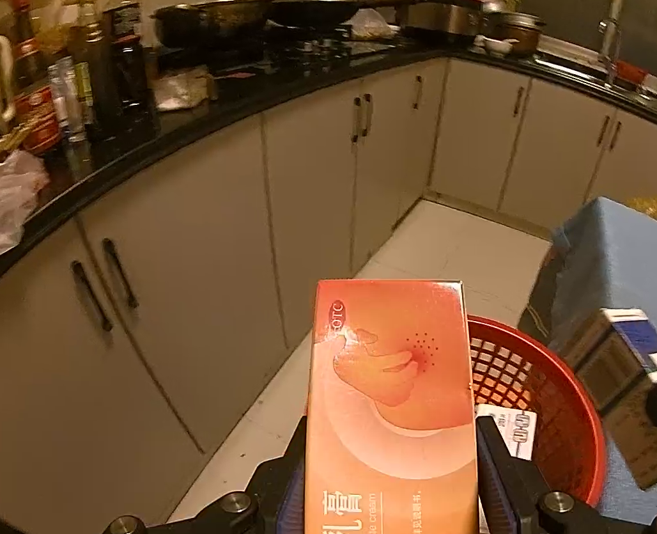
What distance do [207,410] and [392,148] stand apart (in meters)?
1.007

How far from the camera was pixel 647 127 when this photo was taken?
111.0 cm

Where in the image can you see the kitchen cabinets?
[298,206]

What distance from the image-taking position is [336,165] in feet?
3.344

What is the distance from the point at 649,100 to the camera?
119.9 centimetres

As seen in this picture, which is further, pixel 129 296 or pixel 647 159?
pixel 647 159

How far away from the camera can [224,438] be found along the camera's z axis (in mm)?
942

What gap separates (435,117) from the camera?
159.2 cm

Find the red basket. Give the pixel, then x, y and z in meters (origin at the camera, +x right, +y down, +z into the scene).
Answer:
(535, 385), at (0.166, 0.094, 0.275)

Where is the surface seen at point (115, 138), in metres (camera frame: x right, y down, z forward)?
(-0.327, -0.202, 0.513)

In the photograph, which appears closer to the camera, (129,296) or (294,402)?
(129,296)

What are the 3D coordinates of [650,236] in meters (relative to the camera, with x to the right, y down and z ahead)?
(0.460, -0.064, 0.432)

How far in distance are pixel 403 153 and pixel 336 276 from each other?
0.538 m

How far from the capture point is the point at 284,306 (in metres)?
1.040

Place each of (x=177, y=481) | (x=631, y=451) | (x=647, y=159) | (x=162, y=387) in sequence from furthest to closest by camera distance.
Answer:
1. (x=647, y=159)
2. (x=177, y=481)
3. (x=162, y=387)
4. (x=631, y=451)

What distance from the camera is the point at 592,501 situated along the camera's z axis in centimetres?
16.7

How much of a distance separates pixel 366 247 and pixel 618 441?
1341 millimetres

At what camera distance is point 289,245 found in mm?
959

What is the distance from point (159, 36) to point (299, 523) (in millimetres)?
1004
